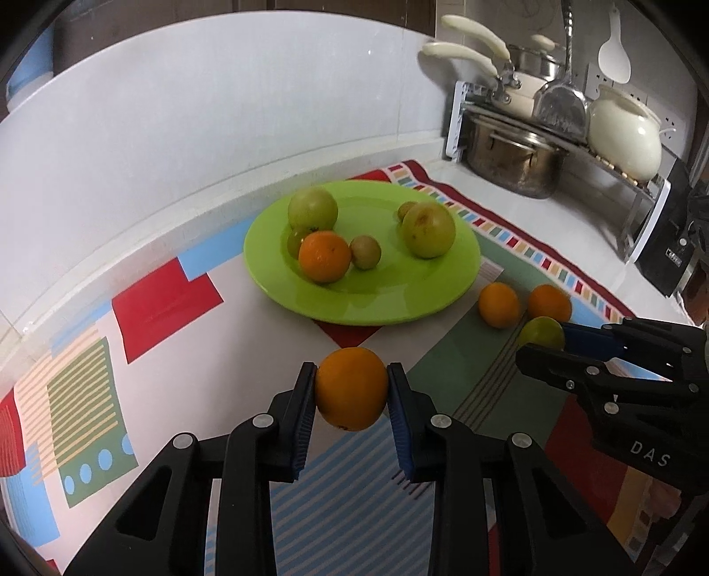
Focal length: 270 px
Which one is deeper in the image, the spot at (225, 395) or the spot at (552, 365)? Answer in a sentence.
Of the spot at (552, 365) and the spot at (225, 395), the one with the larger depth is the spot at (225, 395).
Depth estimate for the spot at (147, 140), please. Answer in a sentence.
From the viewpoint of this photo, the spot at (147, 140) is 0.160 meters away.
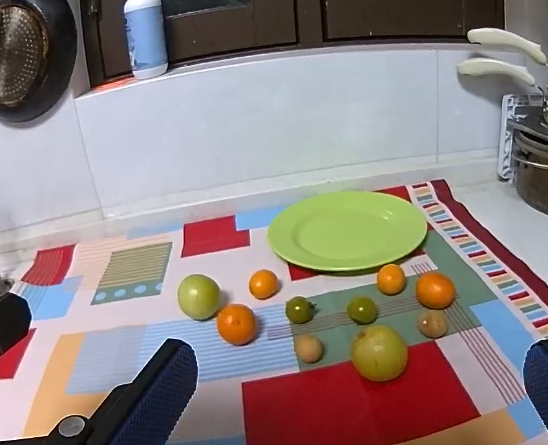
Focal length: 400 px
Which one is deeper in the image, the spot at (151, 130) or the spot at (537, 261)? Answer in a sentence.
Of the spot at (537, 261) and the spot at (151, 130), the one with the larger depth is the spot at (151, 130).
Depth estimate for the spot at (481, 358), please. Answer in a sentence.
From the viewpoint of this photo, the spot at (481, 358) is 0.314 meters away.
